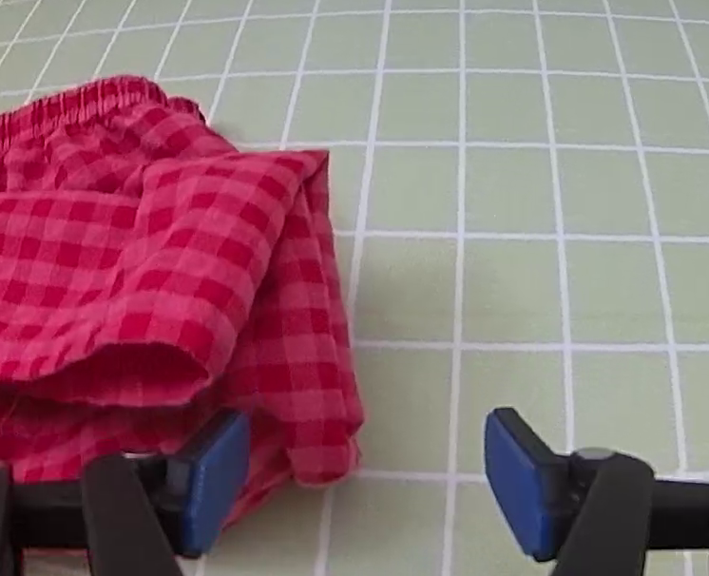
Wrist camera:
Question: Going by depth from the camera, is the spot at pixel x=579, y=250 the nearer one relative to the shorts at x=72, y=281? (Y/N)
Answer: N

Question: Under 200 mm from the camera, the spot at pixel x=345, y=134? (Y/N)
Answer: N

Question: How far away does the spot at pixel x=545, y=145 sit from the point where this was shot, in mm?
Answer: 278 mm

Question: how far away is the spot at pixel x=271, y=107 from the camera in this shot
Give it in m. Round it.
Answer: 0.31 m

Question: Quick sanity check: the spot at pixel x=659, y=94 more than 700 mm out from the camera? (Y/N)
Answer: N

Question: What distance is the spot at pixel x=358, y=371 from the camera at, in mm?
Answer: 235 mm

